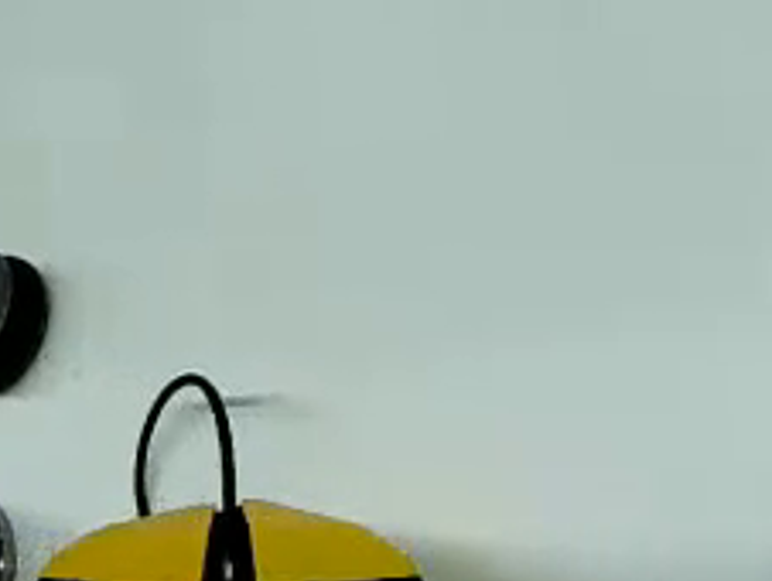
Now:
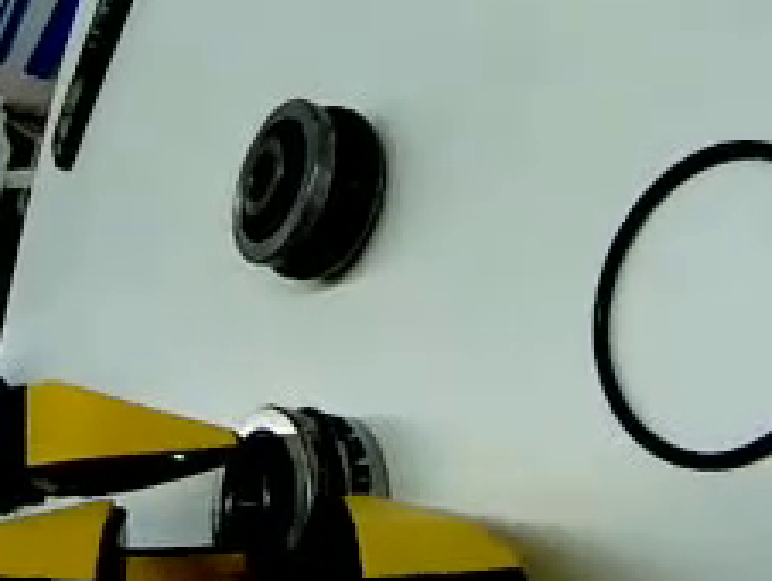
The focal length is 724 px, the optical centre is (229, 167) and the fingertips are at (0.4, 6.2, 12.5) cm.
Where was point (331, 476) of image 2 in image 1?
out of view
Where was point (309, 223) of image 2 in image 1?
out of view
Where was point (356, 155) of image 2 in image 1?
[28, 301]
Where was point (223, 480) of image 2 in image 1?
out of view
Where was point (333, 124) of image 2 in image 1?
[11, 274]
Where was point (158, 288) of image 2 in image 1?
out of view
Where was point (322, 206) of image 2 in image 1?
out of view
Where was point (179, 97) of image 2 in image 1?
out of view
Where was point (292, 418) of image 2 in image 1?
out of view
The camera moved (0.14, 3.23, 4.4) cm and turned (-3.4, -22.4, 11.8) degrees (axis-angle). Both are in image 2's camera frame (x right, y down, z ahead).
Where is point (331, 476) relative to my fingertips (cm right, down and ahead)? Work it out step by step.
Same point in image 1: out of view, so can't triangulate
Depth ≈ 12.7 cm
Right of the camera ≈ 1.9 cm
Down from the camera ≈ 5.8 cm
From the fingertips = (right, down, depth) − fingertips = (1.9, 5.8, 12.7) − (0.4, 6.2, 12.5) = (1.5, -0.4, 0.2) cm
Between the fingers? yes
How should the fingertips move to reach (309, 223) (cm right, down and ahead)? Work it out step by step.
Same point in image 1: out of view, so can't triangulate
Depth ≈ 16.1 cm
Right of the camera = (x − centre x) × depth / focal length = (309 − 229) × 16.1 / 724 = 1.8 cm
Down from the camera = (y − centre y) × depth / focal length = (223 − 167) × 16.1 / 724 = 1.2 cm
From the fingertips = (right, down, depth) − fingertips = (1.8, 1.2, 16.1) − (0.4, 6.2, 12.5) = (1.4, -5.0, 3.6) cm
Between the fingers? no
